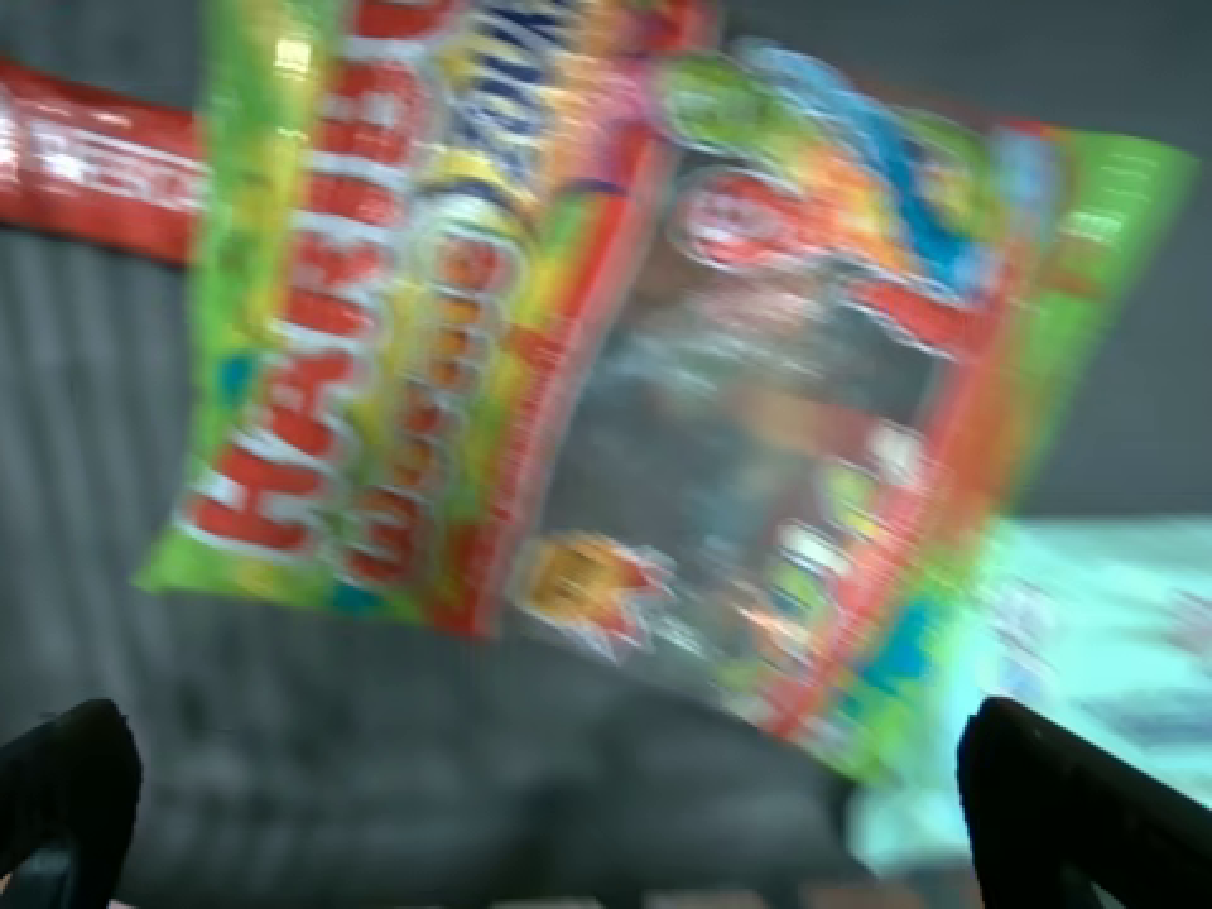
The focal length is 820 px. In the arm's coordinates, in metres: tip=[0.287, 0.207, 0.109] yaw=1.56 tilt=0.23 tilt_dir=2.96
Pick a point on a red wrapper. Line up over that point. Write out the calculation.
Red wrapper: at (26, 152)
Where the gripper would land: (538, 531)
Error right in the image: about -0.101 m
Error up in the image: about 0.076 m
Image right, in the arm's axes = (cos(yaw), sin(yaw)) = (cos(1.56), sin(1.56)) = (0.011, 1.000)
Image up, in the arm's axes = (-sin(yaw), cos(yaw)) = (-1.000, 0.011)
Move = error right * image right + error up * image up = -0.101 * (0.011, 1.000) + 0.076 * (-1.000, 0.011) = (-0.077, -0.100) m
Goal = tip + move = (0.287, 0.207) + (-0.077, -0.100) = (0.210, 0.107) m
Distance to move = sqrt((-0.077)^2 + (-0.100)^2) = 0.126 m
Lined up before the move (within 0.02 m)? 0.126 >= 0.02, so no
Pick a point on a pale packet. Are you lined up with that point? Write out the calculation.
Pale packet: at (1162, 683)
Where the gripper would land: (538, 531)
Error right in the image: about 0.135 m
Error up in the image: about -0.033 m
Image right, in the arm's axes = (cos(yaw), sin(yaw)) = (cos(1.56), sin(1.56)) = (0.011, 1.000)
Image up, in the arm's axes = (-sin(yaw), cos(yaw)) = (-1.000, 0.011)
Move = error right * image right + error up * image up = 0.135 * (0.011, 1.000) + (-0.033) * (-1.000, 0.011) = (0.034, 0.135) m
Goal = tip + move = (0.287, 0.207) + (0.034, 0.135) = (0.321, 0.342) m
Distance to move = sqrt(0.034^2 + 0.135^2) = 0.139 m
Lined up (within 0.02 m)? 0.139 >= 0.02, so no
